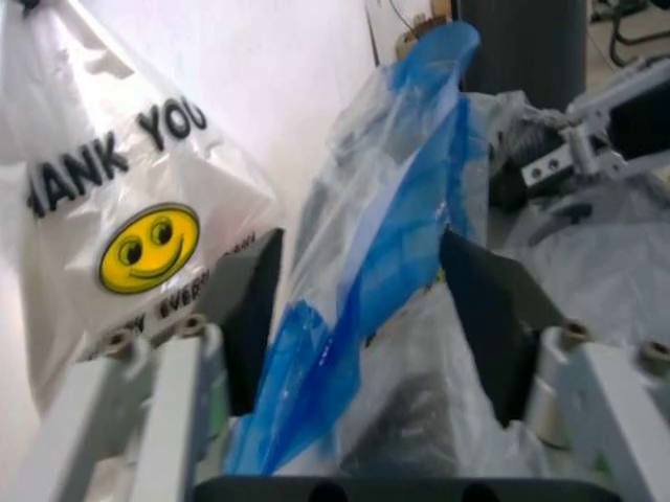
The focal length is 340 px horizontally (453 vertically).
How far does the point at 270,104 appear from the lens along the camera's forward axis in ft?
1.667

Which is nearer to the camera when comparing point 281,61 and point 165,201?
point 165,201

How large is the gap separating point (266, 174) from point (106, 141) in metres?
0.207

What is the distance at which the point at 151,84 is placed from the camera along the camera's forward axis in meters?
0.359

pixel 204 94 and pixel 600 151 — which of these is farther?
pixel 204 94

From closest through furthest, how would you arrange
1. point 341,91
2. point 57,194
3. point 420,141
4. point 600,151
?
point 420,141
point 600,151
point 57,194
point 341,91

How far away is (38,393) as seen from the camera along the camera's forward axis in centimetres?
29.4

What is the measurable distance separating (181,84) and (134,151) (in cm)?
9.2

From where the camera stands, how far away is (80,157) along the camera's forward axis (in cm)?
34.5

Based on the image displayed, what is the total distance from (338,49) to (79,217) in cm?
44.6

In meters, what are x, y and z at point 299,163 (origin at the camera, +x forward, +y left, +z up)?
(0.556, 0.057, 0.110)

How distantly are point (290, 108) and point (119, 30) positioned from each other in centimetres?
23.7

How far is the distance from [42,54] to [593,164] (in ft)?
1.486

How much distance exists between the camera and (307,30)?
1.807 ft

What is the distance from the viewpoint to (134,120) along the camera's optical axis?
14.06 inches

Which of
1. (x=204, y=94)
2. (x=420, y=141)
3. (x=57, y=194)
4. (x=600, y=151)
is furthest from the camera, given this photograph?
(x=204, y=94)

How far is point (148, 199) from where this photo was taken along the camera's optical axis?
1.233 feet

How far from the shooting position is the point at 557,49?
2.007ft

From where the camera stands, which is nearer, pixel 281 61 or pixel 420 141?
pixel 420 141

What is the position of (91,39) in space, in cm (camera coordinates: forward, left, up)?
(33.5, 24.3, 16.1)

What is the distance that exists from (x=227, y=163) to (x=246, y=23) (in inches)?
6.60

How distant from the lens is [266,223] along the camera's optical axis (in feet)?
1.484

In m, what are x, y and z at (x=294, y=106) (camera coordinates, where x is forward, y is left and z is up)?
(0.540, 0.064, 0.176)
